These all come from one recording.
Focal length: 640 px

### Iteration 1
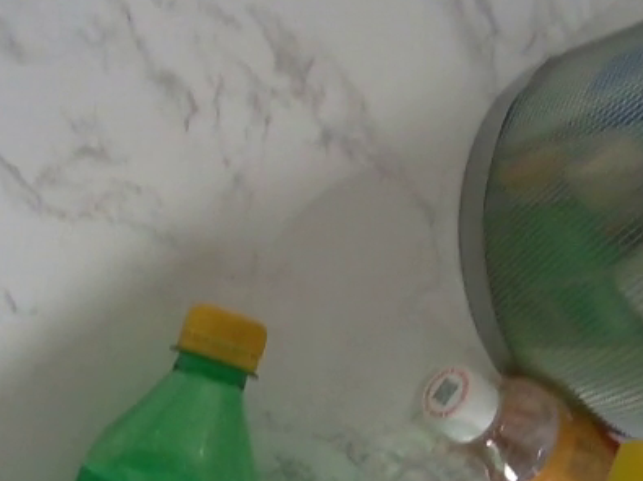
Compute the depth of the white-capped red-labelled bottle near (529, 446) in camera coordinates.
10.8 in

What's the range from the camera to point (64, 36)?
9.1 in

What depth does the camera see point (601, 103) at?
10.8 in


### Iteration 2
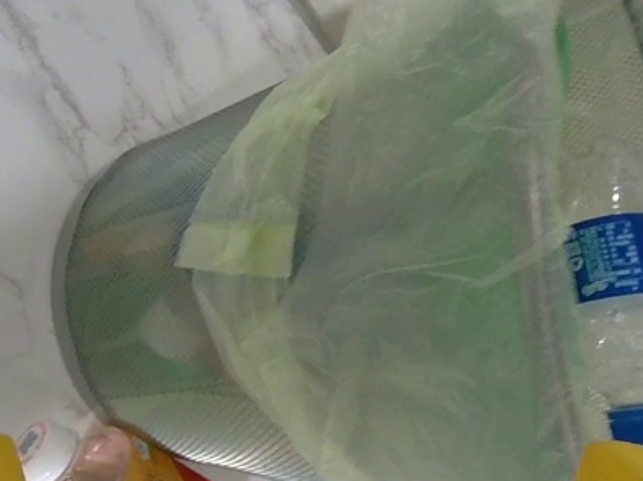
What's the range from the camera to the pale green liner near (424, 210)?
7.0 in

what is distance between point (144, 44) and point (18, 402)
9.7 in

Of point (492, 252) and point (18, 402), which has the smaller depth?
point (492, 252)

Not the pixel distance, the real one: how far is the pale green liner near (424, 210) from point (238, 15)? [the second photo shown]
15.4 in

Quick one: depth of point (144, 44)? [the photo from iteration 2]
17.0 in

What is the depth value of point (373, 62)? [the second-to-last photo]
12.0 in

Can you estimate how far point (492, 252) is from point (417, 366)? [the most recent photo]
1.6 in

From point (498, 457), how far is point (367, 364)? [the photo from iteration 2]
1.8 in

